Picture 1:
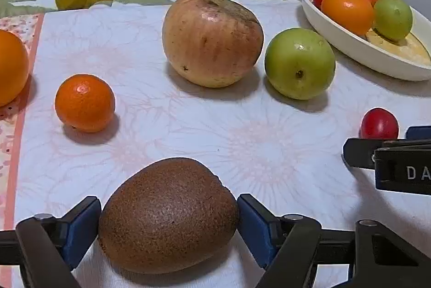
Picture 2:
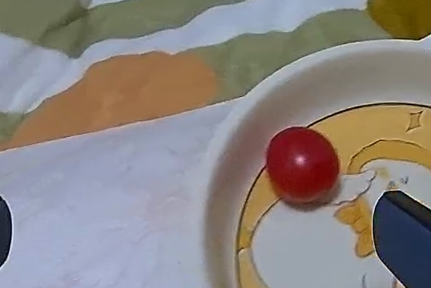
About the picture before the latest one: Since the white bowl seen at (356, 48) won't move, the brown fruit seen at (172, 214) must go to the right in the image to meet it.
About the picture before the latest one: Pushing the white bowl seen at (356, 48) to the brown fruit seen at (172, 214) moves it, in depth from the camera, closer
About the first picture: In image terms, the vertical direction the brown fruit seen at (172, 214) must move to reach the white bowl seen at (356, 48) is up.
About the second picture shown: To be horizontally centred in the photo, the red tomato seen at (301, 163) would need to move left.
